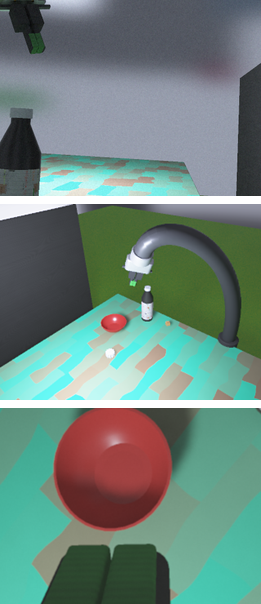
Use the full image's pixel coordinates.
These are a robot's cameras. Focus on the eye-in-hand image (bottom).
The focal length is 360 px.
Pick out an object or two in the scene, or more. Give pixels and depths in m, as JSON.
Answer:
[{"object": "bowl", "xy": [112, 467], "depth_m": 0.421}]

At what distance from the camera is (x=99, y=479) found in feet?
1.394

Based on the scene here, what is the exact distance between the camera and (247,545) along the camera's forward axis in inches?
14.70

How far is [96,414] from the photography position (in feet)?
1.284

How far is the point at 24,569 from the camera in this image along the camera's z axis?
1.495 feet

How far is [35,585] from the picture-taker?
0.450 metres

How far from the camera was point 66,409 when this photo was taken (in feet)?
1.465

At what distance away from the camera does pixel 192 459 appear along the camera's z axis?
39.6cm

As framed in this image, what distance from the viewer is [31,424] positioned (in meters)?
0.460
